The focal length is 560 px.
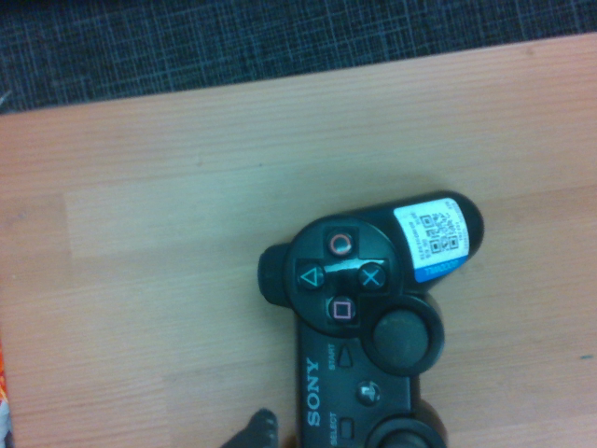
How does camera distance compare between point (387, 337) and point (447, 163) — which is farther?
point (447, 163)

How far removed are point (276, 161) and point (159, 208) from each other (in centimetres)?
5.7

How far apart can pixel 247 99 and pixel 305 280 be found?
92 millimetres

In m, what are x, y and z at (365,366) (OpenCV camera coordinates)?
(0.024, 0.056, 0.213)

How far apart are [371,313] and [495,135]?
0.105 m

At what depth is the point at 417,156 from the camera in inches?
10.05

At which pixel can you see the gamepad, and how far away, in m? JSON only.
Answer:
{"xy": [368, 317], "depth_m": 0.209}

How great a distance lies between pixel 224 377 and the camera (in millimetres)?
253

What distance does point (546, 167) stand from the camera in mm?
255

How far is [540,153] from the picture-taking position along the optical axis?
0.255 meters

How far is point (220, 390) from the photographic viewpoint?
0.830 feet

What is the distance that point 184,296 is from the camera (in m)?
0.254

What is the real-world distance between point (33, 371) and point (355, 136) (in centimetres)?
17.8

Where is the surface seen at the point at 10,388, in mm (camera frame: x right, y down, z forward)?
(-128, 76, 253)

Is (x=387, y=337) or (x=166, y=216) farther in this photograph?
(x=166, y=216)

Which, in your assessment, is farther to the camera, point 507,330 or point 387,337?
point 507,330

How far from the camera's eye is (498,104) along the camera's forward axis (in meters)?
0.255

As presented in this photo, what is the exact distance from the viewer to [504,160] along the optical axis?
25.5 cm
